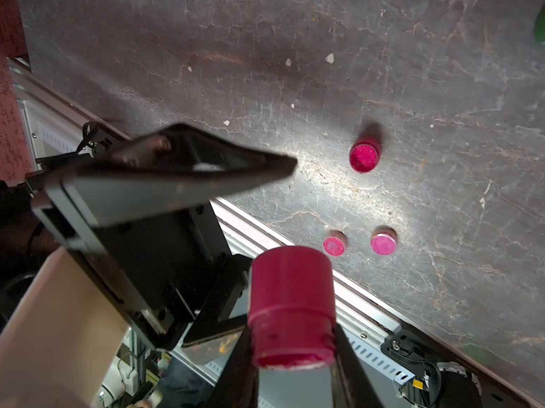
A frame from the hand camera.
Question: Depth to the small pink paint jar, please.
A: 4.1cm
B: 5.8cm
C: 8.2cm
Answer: C

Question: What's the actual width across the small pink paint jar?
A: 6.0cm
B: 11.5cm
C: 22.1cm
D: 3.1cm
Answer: D

